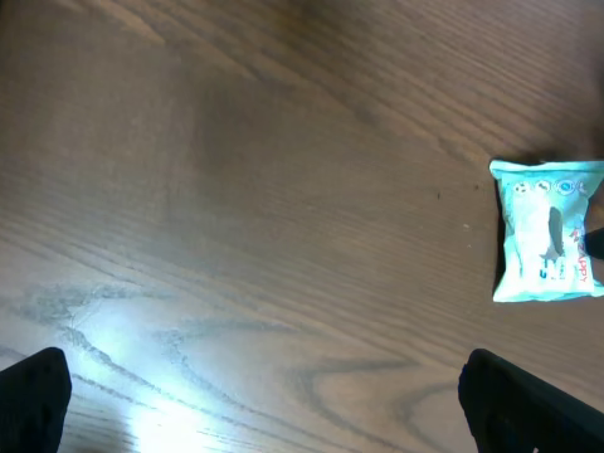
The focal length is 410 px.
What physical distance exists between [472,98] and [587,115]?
0.406 ft

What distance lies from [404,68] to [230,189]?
18.2cm

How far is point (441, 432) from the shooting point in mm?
376

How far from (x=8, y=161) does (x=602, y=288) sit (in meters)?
0.51

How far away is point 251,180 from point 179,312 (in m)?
0.12

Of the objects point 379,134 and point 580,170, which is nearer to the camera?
point 379,134

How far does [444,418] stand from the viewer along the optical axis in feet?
1.23

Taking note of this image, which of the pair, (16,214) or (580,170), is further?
(580,170)

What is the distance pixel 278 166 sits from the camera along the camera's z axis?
1.080 ft

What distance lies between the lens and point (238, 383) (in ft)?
1.06

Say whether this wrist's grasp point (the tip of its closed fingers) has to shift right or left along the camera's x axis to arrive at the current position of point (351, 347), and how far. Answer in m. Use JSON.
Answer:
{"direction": "right", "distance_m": 0.051}

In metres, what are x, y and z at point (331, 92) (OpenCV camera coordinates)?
(0.023, -0.110, 0.340)

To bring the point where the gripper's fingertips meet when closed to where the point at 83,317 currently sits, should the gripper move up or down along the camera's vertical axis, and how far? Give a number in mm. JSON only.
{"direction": "down", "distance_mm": 34}

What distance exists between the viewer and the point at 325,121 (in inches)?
13.35

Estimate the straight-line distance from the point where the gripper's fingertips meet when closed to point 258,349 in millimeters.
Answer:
243

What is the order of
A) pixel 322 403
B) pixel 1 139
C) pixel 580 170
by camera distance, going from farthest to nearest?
pixel 580 170
pixel 322 403
pixel 1 139

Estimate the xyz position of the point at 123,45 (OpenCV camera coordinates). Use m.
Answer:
(-0.134, -0.136, 0.295)

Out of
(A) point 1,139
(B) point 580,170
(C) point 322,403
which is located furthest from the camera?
(B) point 580,170

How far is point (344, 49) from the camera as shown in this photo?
1.123 feet

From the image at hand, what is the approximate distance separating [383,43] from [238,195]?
17.9 centimetres

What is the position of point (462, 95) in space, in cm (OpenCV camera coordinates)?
(14.0, -11.6, 37.3)

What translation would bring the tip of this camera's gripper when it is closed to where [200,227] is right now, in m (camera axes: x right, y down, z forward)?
(-0.070, -0.033, 0.218)

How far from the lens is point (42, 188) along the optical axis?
281 mm

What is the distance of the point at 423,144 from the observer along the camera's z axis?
0.36 meters

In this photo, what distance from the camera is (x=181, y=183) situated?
0.31 metres

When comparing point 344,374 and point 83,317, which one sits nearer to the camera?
point 83,317

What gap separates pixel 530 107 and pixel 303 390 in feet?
1.07
